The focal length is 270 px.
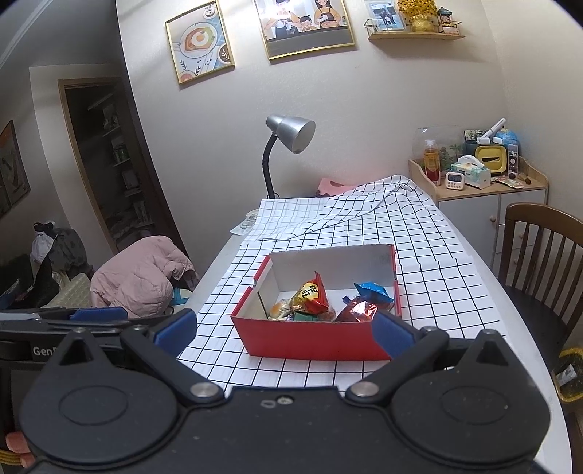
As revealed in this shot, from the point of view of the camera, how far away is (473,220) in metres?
0.865

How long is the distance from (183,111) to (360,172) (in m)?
0.912

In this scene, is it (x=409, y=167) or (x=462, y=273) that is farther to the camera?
(x=409, y=167)

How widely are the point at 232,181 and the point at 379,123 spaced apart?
752 mm

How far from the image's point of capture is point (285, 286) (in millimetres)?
651

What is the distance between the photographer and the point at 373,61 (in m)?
0.933

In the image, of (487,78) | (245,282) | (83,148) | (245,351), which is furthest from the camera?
(83,148)

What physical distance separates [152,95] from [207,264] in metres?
1.013

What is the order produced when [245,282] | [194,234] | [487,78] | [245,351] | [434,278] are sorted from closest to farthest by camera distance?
[245,351]
[434,278]
[245,282]
[487,78]
[194,234]

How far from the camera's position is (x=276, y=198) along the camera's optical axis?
1132mm

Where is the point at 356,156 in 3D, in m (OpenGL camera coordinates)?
(0.320, 0.419, -1.161)

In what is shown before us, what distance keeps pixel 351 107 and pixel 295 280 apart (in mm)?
855

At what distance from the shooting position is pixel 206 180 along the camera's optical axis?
1311 mm

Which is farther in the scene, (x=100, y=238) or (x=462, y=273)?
(x=100, y=238)

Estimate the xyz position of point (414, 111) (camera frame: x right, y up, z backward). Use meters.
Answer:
(0.571, 0.618, -1.008)

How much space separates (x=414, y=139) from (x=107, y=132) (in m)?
3.312

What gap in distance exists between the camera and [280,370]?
453mm

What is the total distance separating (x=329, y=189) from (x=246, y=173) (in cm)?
40.4

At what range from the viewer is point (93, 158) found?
8.759 ft

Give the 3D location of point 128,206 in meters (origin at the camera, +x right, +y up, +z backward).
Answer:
(-2.209, 0.588, -3.305)

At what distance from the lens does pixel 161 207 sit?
2.752 meters

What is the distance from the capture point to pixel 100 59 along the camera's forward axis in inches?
69.79
